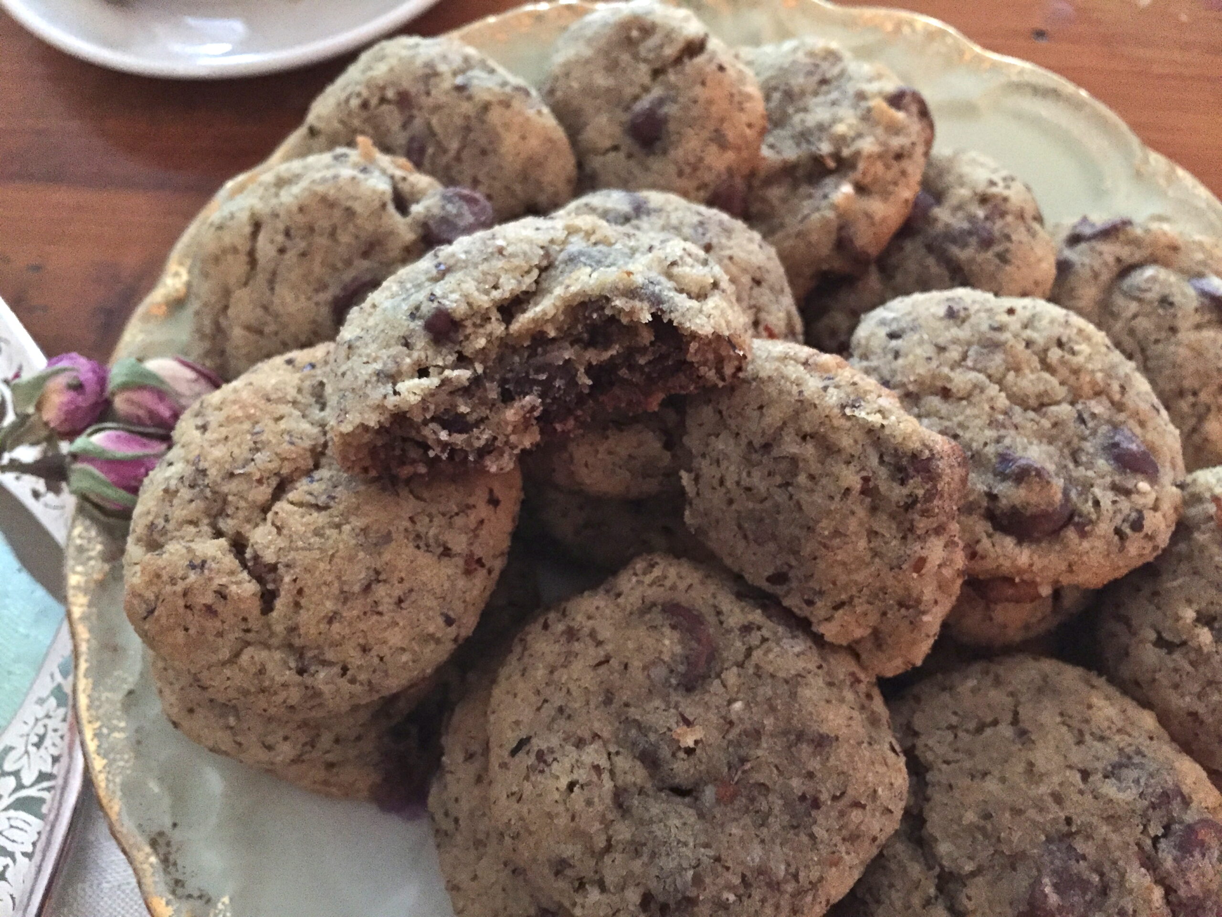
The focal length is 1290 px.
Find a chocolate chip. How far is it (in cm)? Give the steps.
Location: (1033, 520)
Endpoints: (993, 526), (1072, 514)
Size in the image = sqrt((1072 - 993)^2 + (526 - 514)^2) = 80 px
Real size ≈ 1.1 cm
Distance = focal length * real size / size in the image = 1290 * 1.1 / 80 = 17.7 cm
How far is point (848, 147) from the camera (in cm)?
21.8
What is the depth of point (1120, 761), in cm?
17.4
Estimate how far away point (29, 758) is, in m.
0.22
